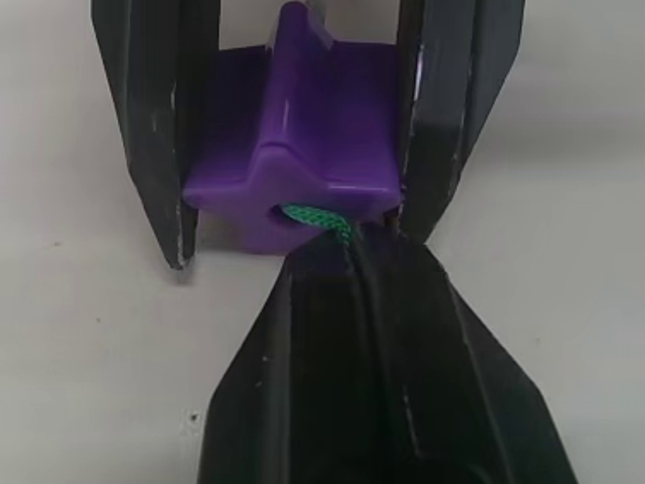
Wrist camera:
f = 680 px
Estimate depth: the point at (x=158, y=33). Tell me briefly.
3.6 inches from the camera.

From the camera's point of view, is the point at (x=420, y=269) more than 8 inches away? Answer yes or no.
no

Camera distance of the point at (x=440, y=199)? Tell me briefly.
The camera is 3.8 inches from the point at (x=440, y=199).

Which object has the greater depth, the point at (x=399, y=74) or the point at (x=469, y=315)? Tell me briefly.
the point at (x=399, y=74)

Tell me the distance between the point at (x=551, y=353) and the point at (x=420, y=269). Tell me briefly.
The distance is about 1.3 inches.

Any idea how far the point at (x=399, y=74) is from the point at (x=130, y=4)? Tell me briefly.
1.6 inches or so.

How far away does the point at (x=130, y=4) sit from the point where this was shot? Tell me briefly.
The depth is 3.5 inches.

